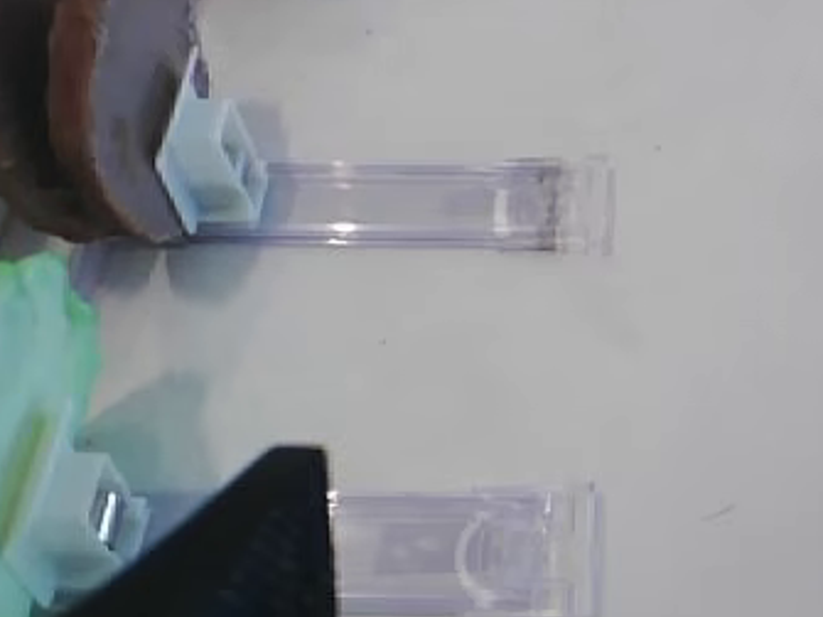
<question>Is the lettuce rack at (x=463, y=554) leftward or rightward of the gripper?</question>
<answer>Hmm, left.</answer>
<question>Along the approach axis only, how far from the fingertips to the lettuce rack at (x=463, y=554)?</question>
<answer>178 millimetres ahead.</answer>
